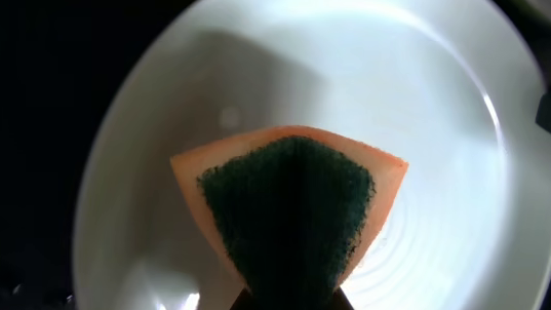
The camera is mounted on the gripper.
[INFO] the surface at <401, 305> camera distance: 143 millimeters
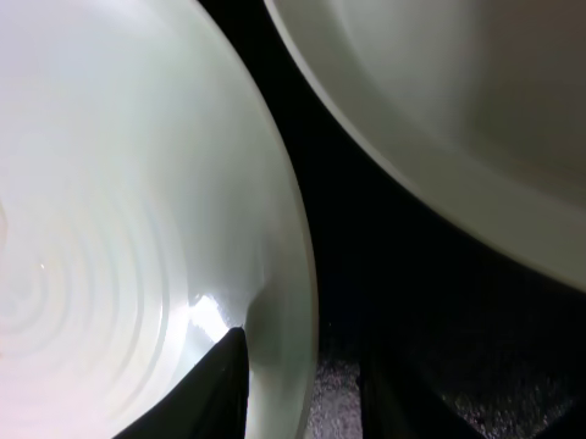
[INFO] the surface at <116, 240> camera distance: 105 millimeters
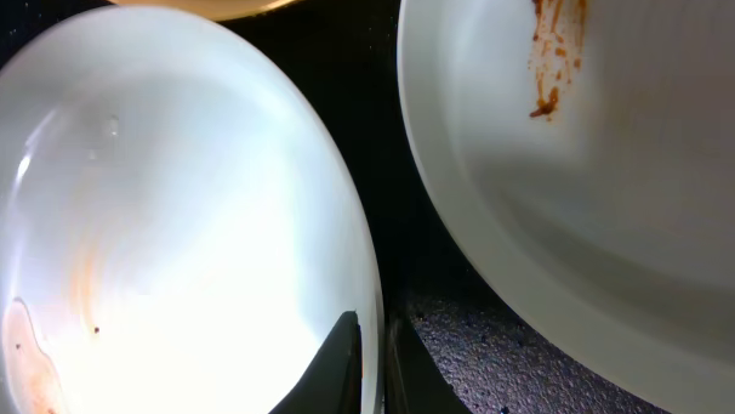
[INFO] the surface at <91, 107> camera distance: 141 millimeters
